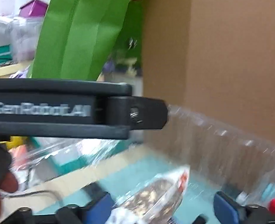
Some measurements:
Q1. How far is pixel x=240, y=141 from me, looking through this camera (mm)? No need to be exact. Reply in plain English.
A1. In camera coordinates, pixel x=240, y=141 has a depth of 278 millimetres.

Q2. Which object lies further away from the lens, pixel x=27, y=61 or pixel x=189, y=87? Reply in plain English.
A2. Measured from the camera, the farther of pixel x=27, y=61 and pixel x=189, y=87 is pixel x=27, y=61.

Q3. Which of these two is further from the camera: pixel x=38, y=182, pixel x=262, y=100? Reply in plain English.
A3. Of pixel x=38, y=182 and pixel x=262, y=100, the one farther from the camera is pixel x=38, y=182.

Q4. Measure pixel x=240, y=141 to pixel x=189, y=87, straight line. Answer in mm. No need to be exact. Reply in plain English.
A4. Pixel x=240, y=141 and pixel x=189, y=87 sit about 131 millimetres from each other.

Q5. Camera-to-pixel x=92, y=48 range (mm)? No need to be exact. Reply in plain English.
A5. Looking through the camera, pixel x=92, y=48 is about 364 millimetres away.

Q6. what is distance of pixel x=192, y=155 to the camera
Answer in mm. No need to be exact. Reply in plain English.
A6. In this image, the depth of pixel x=192, y=155 is roughly 355 millimetres.

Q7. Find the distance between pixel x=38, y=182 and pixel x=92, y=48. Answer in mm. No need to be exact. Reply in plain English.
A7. As the crow flies, pixel x=38, y=182 to pixel x=92, y=48 is 259 millimetres.

